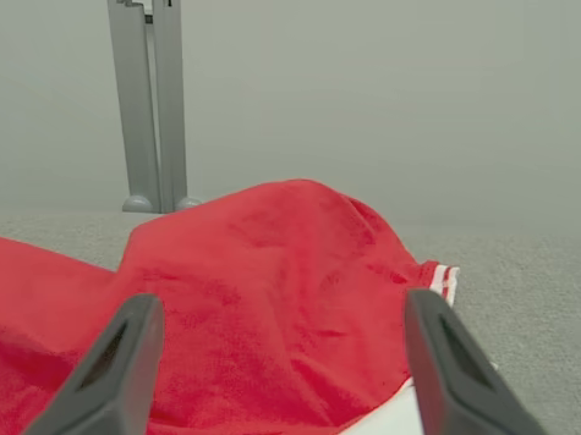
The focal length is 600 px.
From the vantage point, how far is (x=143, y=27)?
67.5 centimetres

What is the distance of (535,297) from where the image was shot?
0.382 m

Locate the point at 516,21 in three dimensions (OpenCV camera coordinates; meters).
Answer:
(0.237, -0.205, 0.660)

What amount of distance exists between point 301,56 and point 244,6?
0.267 ft

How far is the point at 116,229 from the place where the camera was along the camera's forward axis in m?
0.435

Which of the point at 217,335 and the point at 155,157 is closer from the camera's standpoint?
the point at 217,335

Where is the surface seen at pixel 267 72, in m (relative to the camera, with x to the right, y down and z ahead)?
(-0.027, -0.162, 0.692)

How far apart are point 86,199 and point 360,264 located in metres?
0.501

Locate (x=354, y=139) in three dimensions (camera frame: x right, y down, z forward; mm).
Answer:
(74, -90, 725)

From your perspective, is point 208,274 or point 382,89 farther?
point 382,89

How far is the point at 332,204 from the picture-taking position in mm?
371

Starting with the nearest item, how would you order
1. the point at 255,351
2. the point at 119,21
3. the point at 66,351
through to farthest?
1. the point at 66,351
2. the point at 255,351
3. the point at 119,21

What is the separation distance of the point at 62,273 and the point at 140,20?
45.1 centimetres

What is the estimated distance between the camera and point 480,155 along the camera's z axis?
0.729 m

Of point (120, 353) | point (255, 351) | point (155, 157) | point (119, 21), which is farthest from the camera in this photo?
point (155, 157)

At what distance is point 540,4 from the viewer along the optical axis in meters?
0.652

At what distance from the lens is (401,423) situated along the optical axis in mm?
212

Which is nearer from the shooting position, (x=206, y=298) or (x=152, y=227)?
(x=206, y=298)

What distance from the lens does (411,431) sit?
0.209 m

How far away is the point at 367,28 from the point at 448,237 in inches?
12.08

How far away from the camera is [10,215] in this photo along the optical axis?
0.444 metres

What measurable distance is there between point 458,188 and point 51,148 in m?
0.501

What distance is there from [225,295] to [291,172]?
0.479 m
